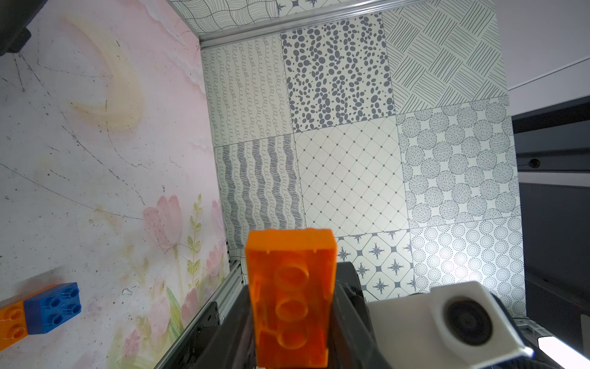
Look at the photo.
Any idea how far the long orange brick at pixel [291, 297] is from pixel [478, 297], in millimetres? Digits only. 118
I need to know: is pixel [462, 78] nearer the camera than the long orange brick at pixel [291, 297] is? No
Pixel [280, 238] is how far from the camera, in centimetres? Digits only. 7.5
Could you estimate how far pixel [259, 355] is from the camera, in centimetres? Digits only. 8.1
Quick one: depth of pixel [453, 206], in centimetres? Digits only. 67.7
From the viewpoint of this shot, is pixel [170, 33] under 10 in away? No
